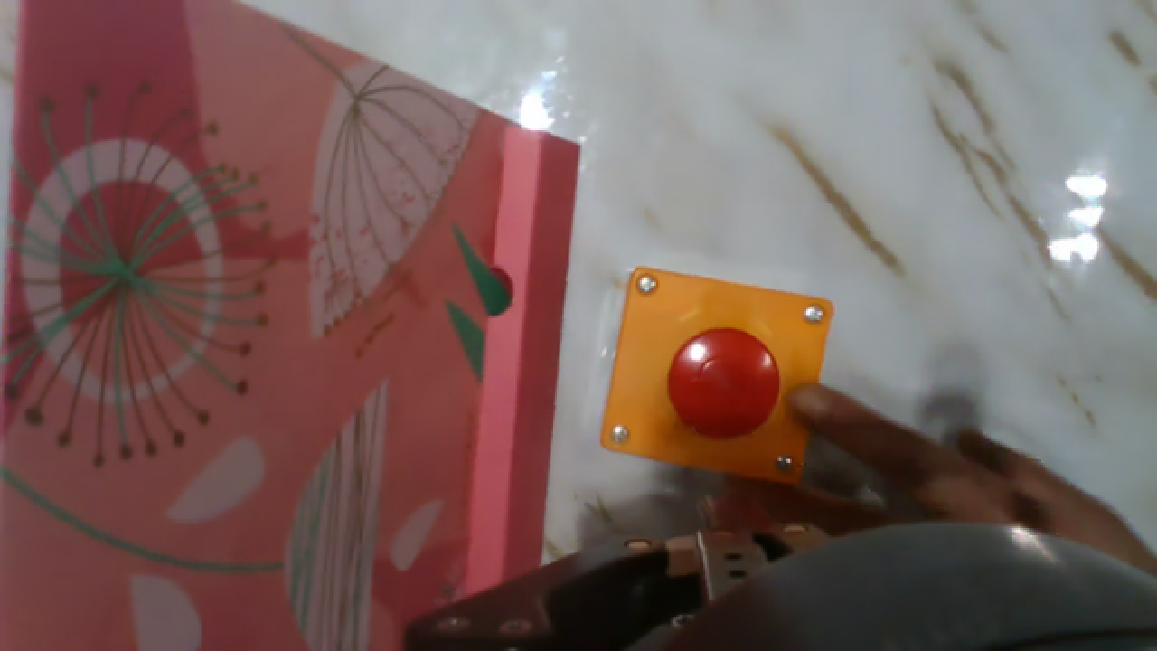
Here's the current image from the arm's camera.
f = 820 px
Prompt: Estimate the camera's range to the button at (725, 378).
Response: I'd estimate 14.1 inches.

